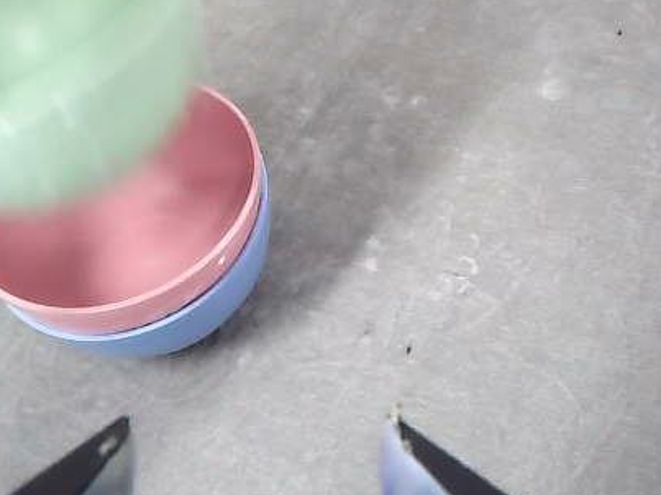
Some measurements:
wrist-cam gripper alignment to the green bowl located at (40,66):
3.8 inches left, 1.9 inches up
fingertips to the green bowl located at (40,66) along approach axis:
8.9 inches
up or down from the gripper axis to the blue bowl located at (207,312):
down
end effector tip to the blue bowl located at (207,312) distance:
8.1 inches
